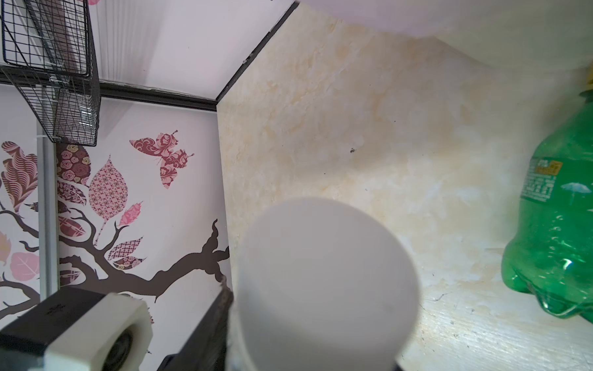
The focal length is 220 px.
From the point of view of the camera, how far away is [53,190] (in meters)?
0.508

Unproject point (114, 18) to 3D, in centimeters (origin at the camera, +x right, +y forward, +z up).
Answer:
(-38.4, 42.3, 33.1)

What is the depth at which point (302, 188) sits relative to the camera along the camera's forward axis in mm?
441

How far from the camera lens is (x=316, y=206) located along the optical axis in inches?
3.64

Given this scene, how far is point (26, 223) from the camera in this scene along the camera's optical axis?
49.4 cm

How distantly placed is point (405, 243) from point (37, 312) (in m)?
0.328

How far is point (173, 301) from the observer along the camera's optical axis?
682mm

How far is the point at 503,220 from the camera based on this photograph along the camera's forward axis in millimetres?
225

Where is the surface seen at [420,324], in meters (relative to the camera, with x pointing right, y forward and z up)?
(0.150, 0.291, -0.158)

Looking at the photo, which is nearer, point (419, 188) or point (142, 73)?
point (419, 188)

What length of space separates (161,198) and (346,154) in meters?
0.617

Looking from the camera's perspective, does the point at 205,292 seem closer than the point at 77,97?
No

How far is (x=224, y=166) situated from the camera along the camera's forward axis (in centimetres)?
73.8

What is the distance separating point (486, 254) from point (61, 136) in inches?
34.15

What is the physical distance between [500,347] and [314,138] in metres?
0.327

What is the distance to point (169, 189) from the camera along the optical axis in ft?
2.309

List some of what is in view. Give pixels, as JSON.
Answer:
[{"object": "white cap", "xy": [324, 279]}]

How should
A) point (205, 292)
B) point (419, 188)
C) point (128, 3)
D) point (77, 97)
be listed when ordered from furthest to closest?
point (205, 292)
point (77, 97)
point (128, 3)
point (419, 188)
